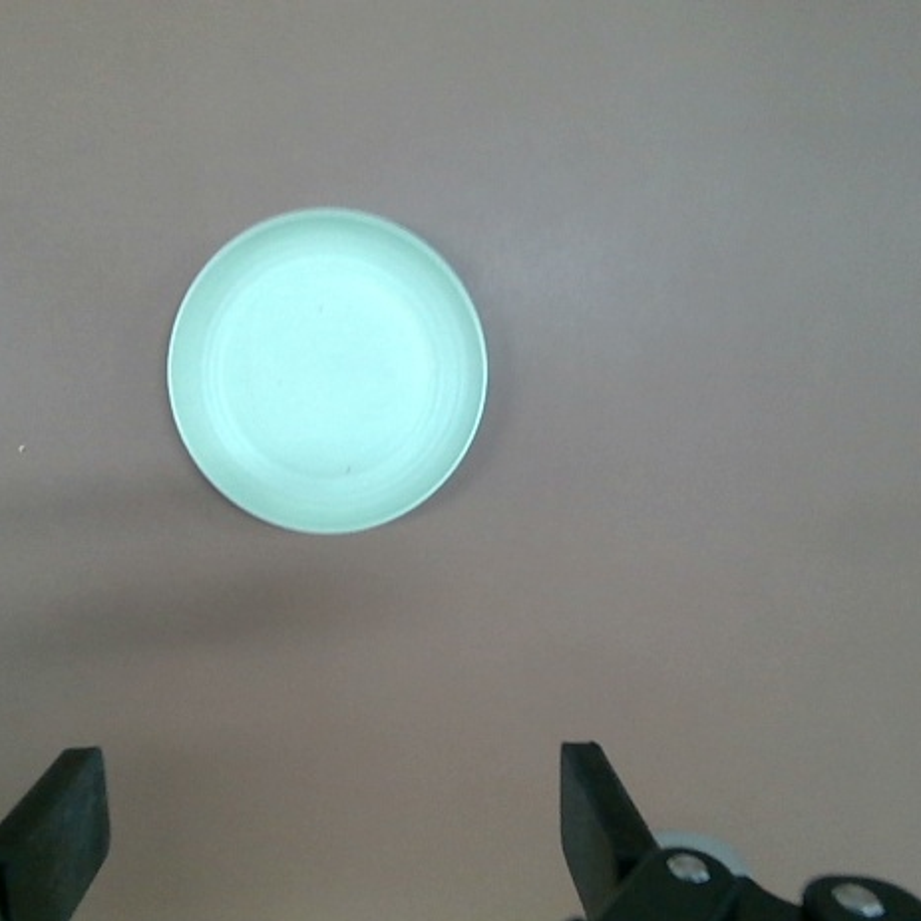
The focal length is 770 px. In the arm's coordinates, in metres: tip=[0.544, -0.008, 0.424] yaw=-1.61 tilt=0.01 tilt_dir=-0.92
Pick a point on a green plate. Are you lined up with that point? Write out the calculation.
Green plate: at (325, 370)
Going straight down, the gripper lands at: (361, 500)
Gap right in the picture ≈ -0.025 m
Gap up in the picture ≈ 0.094 m
Picture right, in the arm's axes = (cos(yaw), sin(yaw)) = (cos(-1.61), sin(-1.61)) = (-0.039, -0.999)
Picture up, in the arm's axes = (-sin(yaw), cos(yaw)) = (0.999, -0.039)
Move = gap right × picture right + gap up × picture up = -0.025 × (-0.039, -0.999) + 0.094 × (0.999, -0.039) = (0.095, 0.021) m
Goal = tip + move = (0.544, -0.008) + (0.095, 0.021) = (0.639, 0.013) m
Length of the move = √(0.095² + 0.021²) = 0.097 m
Lined up (within 0.02 m)? 0.097 ≥ 0.02, so no
